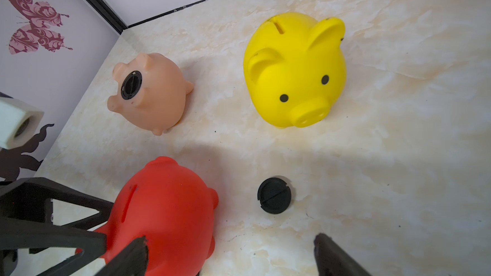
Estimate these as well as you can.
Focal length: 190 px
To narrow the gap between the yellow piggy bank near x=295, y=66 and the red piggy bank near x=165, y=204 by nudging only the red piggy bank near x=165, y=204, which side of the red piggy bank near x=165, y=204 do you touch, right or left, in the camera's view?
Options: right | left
left
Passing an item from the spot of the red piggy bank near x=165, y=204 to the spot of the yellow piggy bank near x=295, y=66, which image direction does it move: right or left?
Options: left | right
right
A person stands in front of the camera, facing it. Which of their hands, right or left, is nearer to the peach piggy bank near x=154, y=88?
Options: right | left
right
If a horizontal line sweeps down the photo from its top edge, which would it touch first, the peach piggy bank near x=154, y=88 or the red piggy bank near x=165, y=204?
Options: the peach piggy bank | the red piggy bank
the peach piggy bank
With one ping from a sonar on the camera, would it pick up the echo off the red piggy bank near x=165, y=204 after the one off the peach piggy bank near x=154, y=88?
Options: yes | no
no
